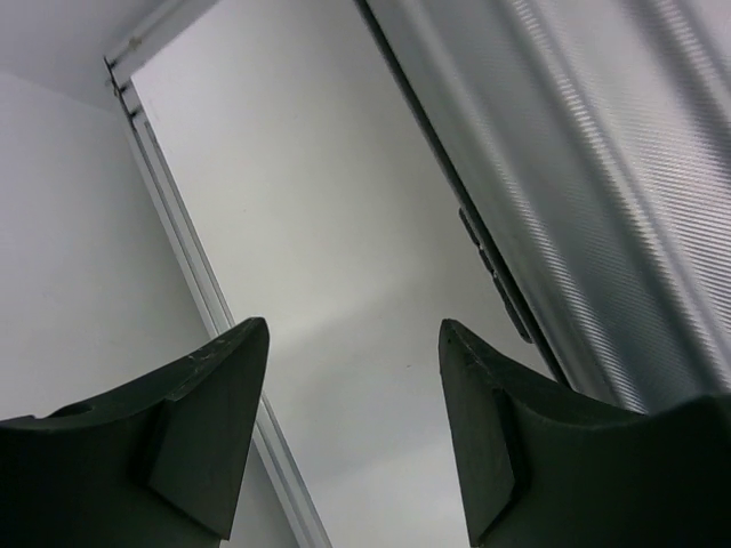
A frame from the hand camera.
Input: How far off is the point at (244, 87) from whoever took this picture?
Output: 383 millimeters
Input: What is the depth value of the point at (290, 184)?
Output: 369 millimeters
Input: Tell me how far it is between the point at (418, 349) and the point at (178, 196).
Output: 263 millimeters
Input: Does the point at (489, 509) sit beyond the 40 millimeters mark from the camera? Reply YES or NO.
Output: YES
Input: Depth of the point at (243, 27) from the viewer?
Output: 383 millimeters
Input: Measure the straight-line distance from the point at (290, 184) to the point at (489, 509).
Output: 315 millimeters
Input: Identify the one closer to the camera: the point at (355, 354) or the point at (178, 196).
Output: the point at (355, 354)
